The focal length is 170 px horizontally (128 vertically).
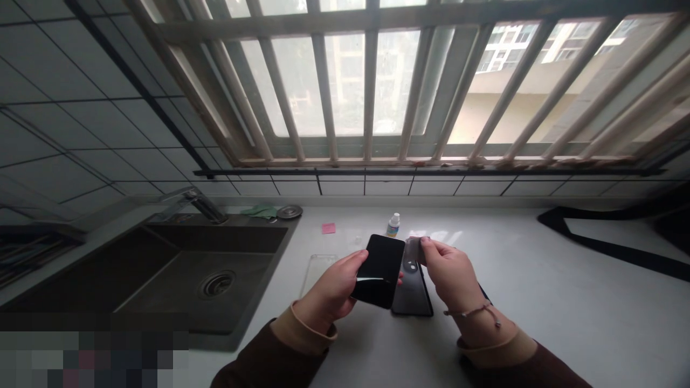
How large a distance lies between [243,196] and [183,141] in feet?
0.86

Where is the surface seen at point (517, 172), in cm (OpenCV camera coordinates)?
(48.6, -8.9, 50.2)

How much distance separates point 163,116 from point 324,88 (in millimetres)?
424

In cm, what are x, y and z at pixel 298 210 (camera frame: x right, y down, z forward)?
(-18.3, 7.4, 60.9)

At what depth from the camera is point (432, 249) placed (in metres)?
0.32

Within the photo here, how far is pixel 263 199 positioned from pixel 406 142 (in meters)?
0.54

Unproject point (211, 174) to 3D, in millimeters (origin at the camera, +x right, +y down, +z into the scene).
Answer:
(-446, -90, 555)

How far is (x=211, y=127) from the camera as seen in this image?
0.45m

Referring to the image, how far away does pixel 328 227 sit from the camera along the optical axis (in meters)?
0.54

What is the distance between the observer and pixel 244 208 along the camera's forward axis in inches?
24.03

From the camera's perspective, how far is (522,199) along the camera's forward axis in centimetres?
56.4

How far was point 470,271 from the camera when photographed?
0.28 m

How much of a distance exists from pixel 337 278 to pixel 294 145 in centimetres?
44.7

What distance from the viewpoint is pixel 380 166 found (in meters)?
0.52

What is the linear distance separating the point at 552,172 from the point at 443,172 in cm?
29.8

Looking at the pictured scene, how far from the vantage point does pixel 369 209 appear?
60.8 cm

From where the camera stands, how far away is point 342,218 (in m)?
0.57

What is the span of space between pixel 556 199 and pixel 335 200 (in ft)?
2.35
